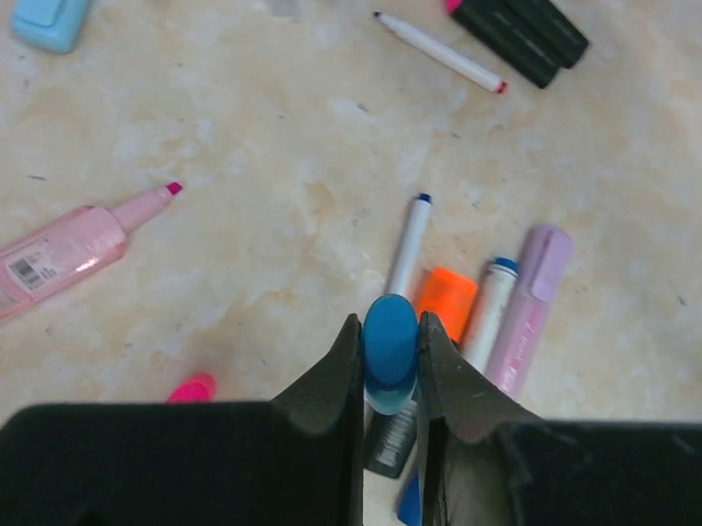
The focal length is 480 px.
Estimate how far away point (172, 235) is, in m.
0.223
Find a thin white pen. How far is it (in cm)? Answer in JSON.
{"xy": [406, 32], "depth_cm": 26.6}
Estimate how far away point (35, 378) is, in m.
0.199
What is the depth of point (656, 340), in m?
0.296
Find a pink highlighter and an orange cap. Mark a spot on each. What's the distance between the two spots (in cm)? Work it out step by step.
Pink highlighter: pixel (76, 246), depth ~ 19.8 cm
Orange cap: pixel (448, 293), depth ~ 24.2 cm
Offset across the image ~ 16.3 cm
Depth offset = 24.2 - 19.8 = 4.4 cm
Distance = sqrt(offset across the image**2 + depth offset**2) = sqrt(16.3**2 + 4.4**2) = 16.9 cm
